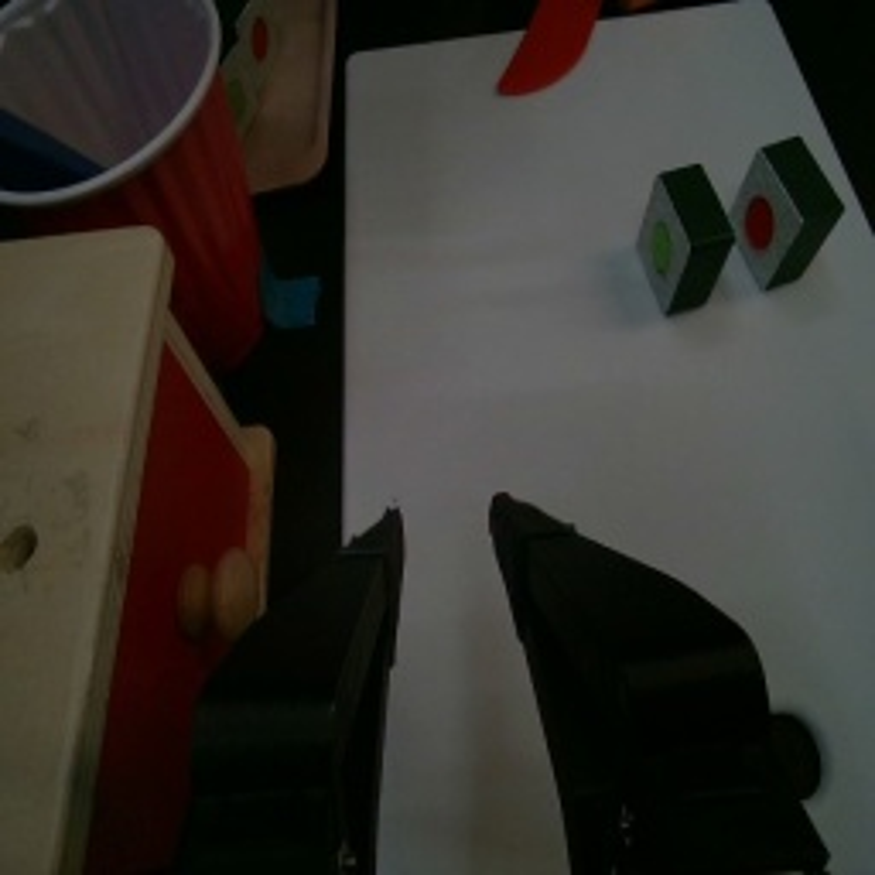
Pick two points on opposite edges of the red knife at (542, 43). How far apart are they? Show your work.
Real span ≈ 3.3 cm
Opposite edges: (526, 35), (574, 60)
Apparent span = √((574 − 526)² + (60 − 35)²) = 54 px
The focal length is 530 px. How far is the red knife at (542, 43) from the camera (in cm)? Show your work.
Depth = focal length × real span / apparent span = 530 × 3.3 / 54 = 32.4 cm
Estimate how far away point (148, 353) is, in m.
0.140
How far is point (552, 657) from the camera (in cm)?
11.5
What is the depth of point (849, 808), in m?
0.174
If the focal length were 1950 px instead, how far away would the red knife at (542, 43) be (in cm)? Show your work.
Depth = focal length × real span / apparent span = 1950 × 3.3 / 54 = 119.2 cm
